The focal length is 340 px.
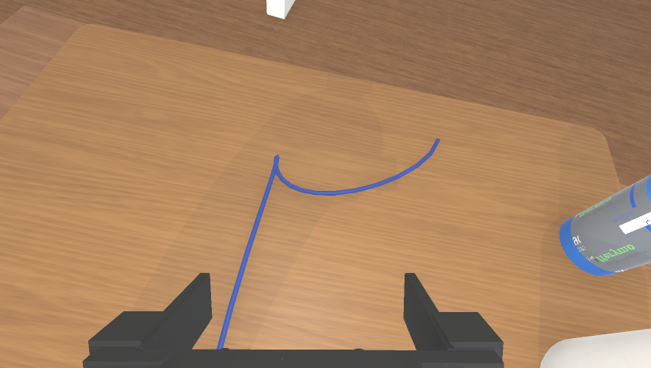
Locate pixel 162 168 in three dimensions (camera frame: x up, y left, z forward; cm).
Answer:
(1.4, 14.9, 31.4)

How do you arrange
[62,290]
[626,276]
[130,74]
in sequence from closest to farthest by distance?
[62,290] → [626,276] → [130,74]

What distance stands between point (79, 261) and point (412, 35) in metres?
1.89

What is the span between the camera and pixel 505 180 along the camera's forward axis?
0.35 metres

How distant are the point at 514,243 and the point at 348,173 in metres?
0.17

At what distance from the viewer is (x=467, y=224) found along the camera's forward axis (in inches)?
12.68

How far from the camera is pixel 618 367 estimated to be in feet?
0.67

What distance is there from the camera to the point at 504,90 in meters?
1.70

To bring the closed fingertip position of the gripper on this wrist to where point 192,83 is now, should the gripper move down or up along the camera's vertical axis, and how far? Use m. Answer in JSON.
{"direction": "up", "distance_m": 0.156}

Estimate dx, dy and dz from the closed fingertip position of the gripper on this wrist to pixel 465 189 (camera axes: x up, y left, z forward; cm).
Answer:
(4.2, -14.7, 19.5)

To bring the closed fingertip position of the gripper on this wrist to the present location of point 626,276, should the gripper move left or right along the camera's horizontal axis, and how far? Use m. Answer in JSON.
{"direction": "right", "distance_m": 0.284}

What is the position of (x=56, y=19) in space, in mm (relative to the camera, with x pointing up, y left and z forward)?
(187, 306, 390)

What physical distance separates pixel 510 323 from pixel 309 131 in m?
0.25

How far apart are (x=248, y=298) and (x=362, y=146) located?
182 millimetres

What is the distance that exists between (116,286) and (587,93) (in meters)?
2.19

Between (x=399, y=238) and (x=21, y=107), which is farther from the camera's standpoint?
(x=21, y=107)

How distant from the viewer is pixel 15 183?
29.1 cm

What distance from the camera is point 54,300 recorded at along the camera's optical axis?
0.824ft

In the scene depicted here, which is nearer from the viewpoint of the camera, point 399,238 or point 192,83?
point 399,238

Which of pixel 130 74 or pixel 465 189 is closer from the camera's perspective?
pixel 465 189

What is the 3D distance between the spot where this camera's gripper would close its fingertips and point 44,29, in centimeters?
44.3

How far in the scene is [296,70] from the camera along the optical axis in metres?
0.39

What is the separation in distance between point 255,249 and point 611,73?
2.35 metres

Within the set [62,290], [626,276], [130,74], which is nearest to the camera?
[62,290]

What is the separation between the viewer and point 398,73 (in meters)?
1.67

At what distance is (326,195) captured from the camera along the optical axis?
0.32 metres

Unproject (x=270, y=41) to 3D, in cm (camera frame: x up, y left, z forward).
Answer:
(69.5, 26.8, 167.3)
